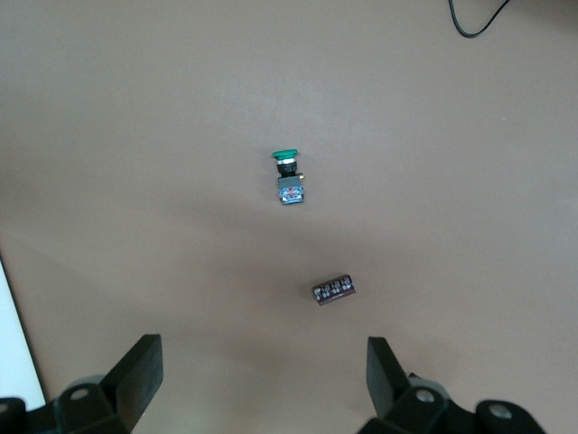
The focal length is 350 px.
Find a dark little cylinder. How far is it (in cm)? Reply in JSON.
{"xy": [334, 290], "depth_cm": 54.2}
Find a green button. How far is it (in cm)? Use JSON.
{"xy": [289, 174], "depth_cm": 52.1}
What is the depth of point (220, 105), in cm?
52.3
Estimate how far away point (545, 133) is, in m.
0.526
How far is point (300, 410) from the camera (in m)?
0.602
